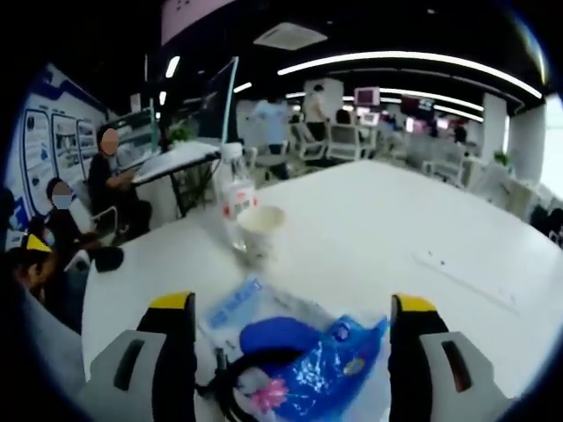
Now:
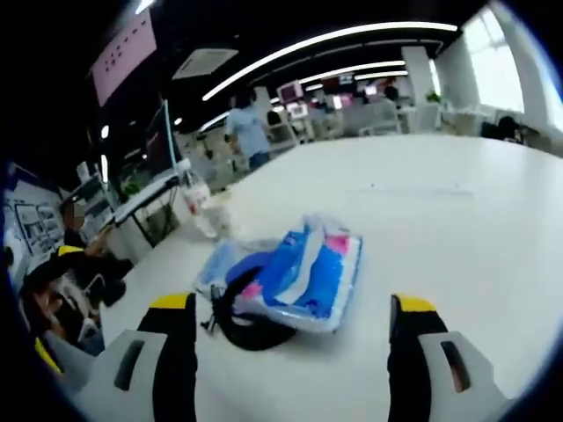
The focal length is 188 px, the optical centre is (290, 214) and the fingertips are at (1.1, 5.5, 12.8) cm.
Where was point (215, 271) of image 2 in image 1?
[230, 315]
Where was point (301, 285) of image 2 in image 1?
out of view
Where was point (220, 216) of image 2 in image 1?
[258, 244]
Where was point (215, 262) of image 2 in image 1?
[234, 302]
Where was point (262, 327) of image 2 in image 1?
out of view
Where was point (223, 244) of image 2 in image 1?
[251, 281]
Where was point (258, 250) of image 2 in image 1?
[293, 314]
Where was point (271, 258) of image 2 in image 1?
[309, 346]
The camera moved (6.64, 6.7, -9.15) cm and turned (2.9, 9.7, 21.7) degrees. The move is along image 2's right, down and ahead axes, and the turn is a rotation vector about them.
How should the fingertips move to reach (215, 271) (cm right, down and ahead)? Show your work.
Same point in image 1: (230, 315)
Lens distortion: too large to triangulate
Depth ~ 27.1 cm
Right of the camera ~ -11.9 cm
Down from the camera ~ 9.0 cm
Offset = (right, down, depth) - fingertips = (-11.9, 9.0, 27.1) - (1.1, 5.5, 12.8) = (-13.0, 3.5, 14.3) cm
Between the fingers? no
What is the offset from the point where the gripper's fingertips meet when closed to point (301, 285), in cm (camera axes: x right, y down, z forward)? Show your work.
Same point in image 1: out of view, so can't triangulate
Depth ~ 13.9 cm
Right of the camera ~ 0.8 cm
Down from the camera ~ 5.5 cm
Offset = (right, down, depth) - fingertips = (0.8, 5.5, 13.9) - (1.1, 5.5, 12.8) = (-0.3, 0.0, 1.1) cm
Between the fingers? maybe
